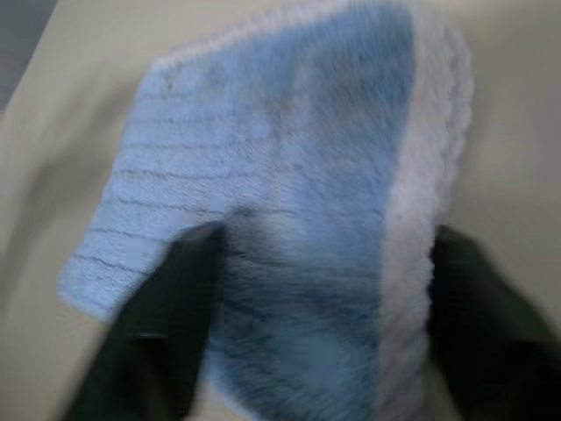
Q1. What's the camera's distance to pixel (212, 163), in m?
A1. 0.116 m

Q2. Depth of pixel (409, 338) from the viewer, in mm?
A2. 69 mm

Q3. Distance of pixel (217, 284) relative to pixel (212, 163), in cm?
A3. 4.3 cm

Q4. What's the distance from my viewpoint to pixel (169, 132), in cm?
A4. 13.4 cm

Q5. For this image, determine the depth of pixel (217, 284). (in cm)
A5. 9.1 cm

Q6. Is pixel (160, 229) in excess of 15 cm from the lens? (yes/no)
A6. no

